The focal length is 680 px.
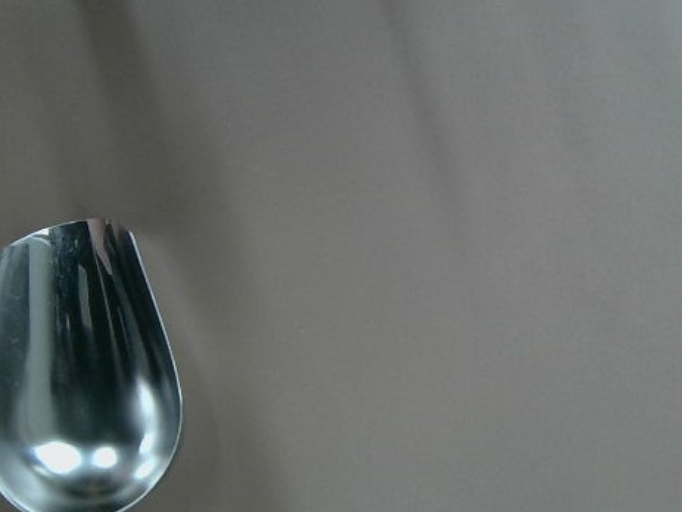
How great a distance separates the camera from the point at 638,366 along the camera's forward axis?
0.358 meters

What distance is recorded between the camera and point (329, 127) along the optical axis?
36.6cm

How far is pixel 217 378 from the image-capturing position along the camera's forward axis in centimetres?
36.8

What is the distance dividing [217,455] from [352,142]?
18.3cm

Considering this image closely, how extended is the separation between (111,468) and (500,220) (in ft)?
0.762

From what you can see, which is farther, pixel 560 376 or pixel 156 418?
pixel 560 376

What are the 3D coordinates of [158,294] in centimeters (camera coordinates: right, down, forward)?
(-9.8, 2.1, 37.0)

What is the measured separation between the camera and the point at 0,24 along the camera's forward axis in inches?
14.72

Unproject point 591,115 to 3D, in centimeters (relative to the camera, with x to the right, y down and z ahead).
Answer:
(13.4, -7.5, 36.0)

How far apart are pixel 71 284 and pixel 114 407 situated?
6.8 cm

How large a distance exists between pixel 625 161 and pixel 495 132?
2.80 inches

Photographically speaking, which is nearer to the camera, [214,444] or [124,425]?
[124,425]

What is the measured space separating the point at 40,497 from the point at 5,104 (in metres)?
0.204

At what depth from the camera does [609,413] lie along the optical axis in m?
0.359

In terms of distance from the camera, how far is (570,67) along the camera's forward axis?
1.184 feet

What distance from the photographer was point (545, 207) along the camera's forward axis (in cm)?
36.1

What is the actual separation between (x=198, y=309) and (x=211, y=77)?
0.404 ft

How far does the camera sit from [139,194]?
371mm

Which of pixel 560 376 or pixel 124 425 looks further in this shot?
pixel 560 376

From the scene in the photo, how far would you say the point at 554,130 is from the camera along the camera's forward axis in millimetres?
361

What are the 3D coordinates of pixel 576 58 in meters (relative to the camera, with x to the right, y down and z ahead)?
(0.125, -0.105, 0.361)
